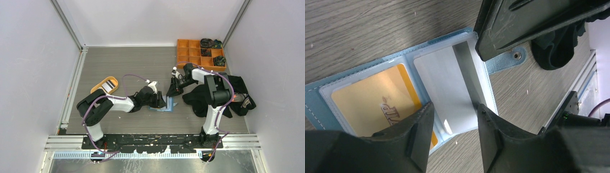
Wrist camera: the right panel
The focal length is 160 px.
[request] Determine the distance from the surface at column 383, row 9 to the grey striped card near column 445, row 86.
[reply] 8.2 cm
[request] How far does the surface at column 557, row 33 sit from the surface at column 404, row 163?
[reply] 30.6 cm
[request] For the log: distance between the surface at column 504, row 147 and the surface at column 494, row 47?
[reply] 6.7 cm
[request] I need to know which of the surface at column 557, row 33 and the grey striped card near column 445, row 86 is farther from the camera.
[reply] the surface at column 557, row 33
